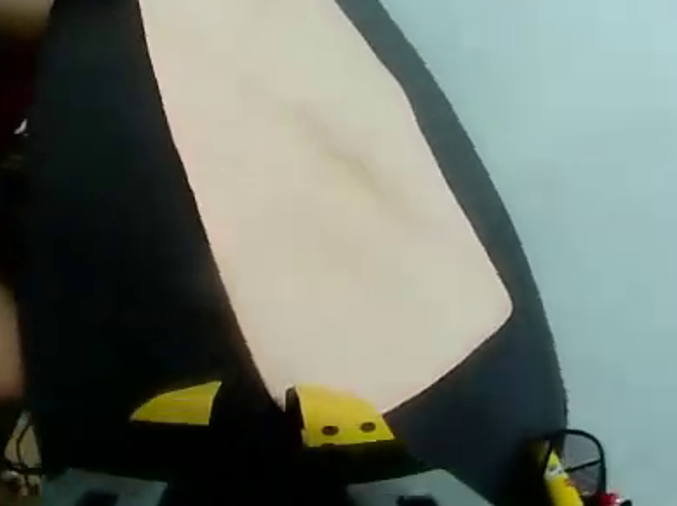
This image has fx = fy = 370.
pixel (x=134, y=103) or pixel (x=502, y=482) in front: Pixel (x=134, y=103)
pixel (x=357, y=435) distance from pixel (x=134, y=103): 6.8 in
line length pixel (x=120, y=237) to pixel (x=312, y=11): 15.4 in
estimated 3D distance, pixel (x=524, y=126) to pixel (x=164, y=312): 26.8 in
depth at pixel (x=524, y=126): 23.6 in
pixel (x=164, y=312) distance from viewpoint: 5.0 in
